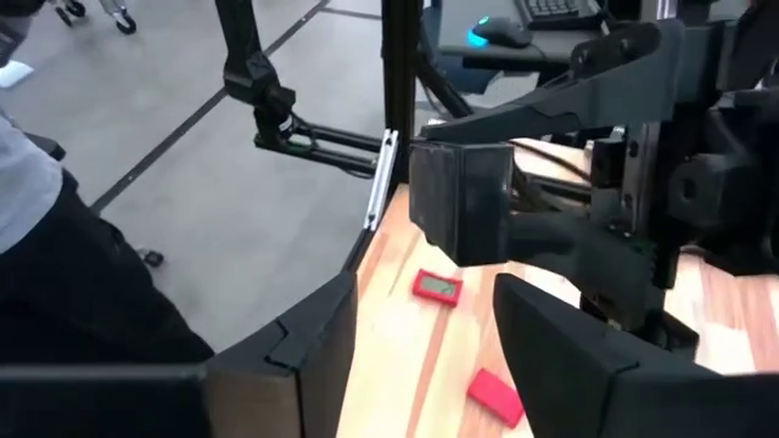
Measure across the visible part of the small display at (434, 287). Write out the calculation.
Actual span ≈ 6.2 cm
Endpoints: (414, 282), (459, 293)
Apparent span = √((459 − 414)² + (293 − 282)²) = 46 px
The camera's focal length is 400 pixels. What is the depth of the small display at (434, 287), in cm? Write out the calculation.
Distance = focal length × actual span / apparent span = 400 × 6.2 / 46 = 53.9 cm
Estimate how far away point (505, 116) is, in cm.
13.3
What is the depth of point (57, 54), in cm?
290.5
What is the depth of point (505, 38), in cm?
82.2
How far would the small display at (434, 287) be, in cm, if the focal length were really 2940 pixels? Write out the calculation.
Distance = focal length × actual span / apparent span = 2940 × 6.2 / 46 = 396.3 cm
